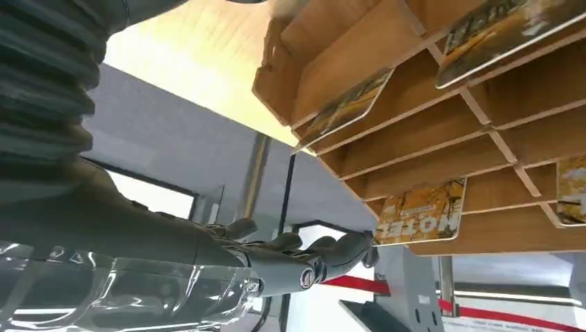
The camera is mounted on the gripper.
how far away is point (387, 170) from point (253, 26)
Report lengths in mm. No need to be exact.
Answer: about 150mm
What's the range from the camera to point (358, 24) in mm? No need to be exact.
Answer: about 179mm
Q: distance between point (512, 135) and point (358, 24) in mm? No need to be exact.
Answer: about 104mm
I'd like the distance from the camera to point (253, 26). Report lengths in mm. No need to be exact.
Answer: about 232mm
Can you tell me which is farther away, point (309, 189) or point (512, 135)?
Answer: point (309, 189)
